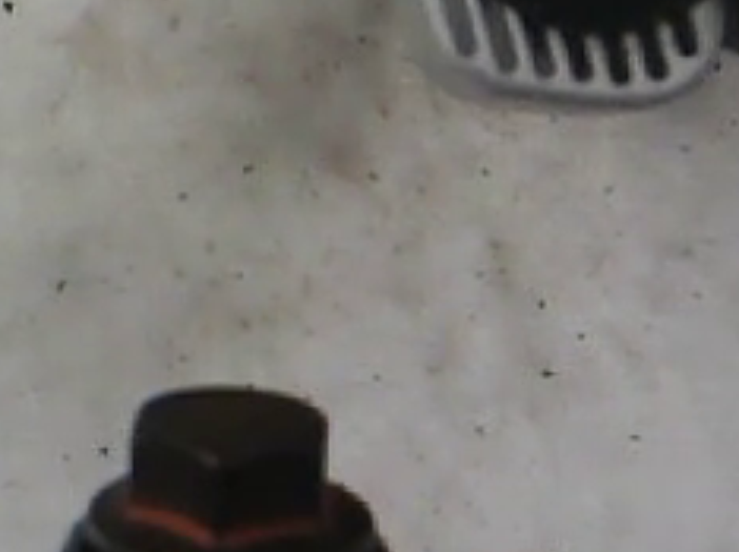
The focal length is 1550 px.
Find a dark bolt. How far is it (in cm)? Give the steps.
Location: (225, 462)
Edges: (131, 466), (323, 466)
Size in pixels = 323 - 131 = 192 px
Real size ≈ 1.3 cm
Distance = focal length × real size / size in pixels = 1550 × 1.3 / 192 = 10.5 cm
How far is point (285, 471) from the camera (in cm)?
10.6
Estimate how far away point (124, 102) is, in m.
0.254
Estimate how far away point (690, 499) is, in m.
0.249
